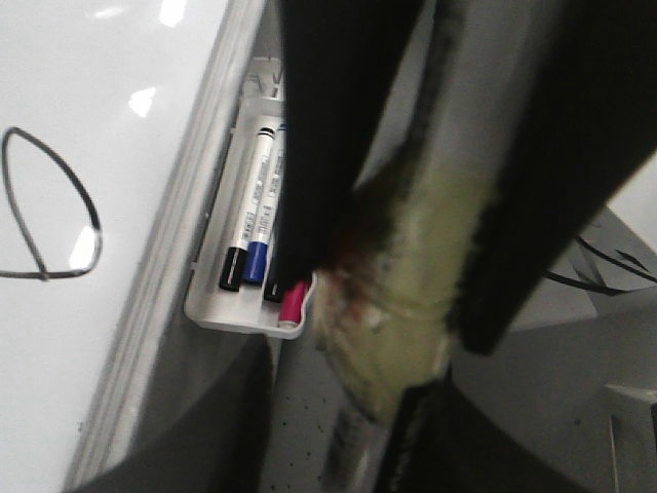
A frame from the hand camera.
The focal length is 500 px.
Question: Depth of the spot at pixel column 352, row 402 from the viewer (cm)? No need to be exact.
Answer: 9 centimetres

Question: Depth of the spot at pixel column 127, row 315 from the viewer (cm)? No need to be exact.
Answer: 20 centimetres

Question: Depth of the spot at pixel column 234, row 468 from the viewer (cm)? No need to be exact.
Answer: 7 centimetres

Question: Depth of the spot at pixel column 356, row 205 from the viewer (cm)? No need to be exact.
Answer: 8 centimetres

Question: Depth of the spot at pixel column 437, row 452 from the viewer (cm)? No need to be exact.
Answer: 7 centimetres

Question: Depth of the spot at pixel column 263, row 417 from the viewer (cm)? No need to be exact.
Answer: 8 centimetres

